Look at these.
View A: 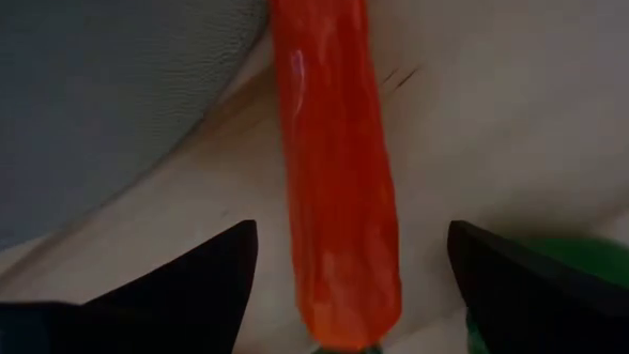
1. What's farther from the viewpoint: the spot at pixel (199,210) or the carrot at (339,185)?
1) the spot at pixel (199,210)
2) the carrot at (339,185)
1) the spot at pixel (199,210)
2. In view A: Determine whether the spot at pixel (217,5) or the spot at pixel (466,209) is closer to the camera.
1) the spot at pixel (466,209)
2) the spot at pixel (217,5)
2) the spot at pixel (217,5)
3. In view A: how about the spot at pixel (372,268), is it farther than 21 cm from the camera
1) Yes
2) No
2) No
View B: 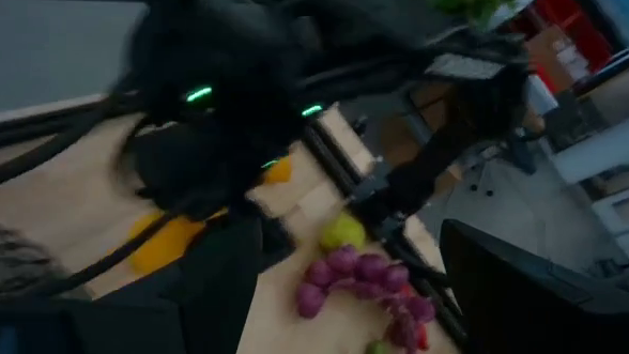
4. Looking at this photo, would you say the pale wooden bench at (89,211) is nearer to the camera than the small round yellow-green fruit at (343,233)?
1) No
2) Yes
2) Yes
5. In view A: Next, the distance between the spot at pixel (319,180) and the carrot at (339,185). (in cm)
0.6 cm.
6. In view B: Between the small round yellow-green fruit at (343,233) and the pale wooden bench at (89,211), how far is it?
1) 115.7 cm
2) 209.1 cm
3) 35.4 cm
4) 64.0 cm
3) 35.4 cm
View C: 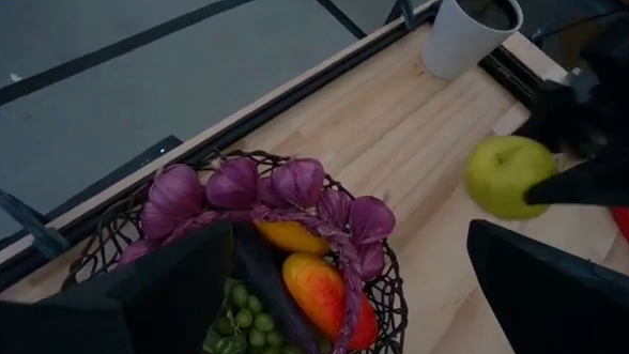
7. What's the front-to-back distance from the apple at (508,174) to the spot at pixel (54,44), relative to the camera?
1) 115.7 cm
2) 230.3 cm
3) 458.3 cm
1) 115.7 cm
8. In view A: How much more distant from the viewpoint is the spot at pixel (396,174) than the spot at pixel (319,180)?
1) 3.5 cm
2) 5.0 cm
1) 3.5 cm
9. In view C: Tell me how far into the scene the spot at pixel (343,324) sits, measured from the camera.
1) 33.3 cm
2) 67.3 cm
1) 33.3 cm
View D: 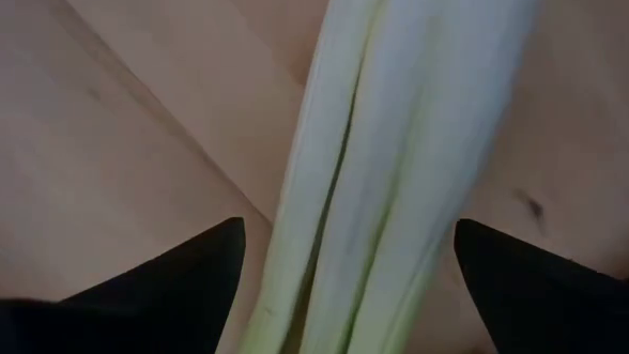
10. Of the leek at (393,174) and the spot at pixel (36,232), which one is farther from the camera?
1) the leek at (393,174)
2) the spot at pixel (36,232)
2) the spot at pixel (36,232)
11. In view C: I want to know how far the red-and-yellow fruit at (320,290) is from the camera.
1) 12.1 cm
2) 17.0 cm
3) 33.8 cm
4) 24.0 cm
3) 33.8 cm
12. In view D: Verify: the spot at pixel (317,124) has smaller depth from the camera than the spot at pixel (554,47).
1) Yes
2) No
1) Yes
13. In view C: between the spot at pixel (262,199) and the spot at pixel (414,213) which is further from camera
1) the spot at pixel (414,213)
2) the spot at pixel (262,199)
1) the spot at pixel (414,213)
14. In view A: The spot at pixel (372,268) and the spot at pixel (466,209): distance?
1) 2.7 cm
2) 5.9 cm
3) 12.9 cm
2) 5.9 cm
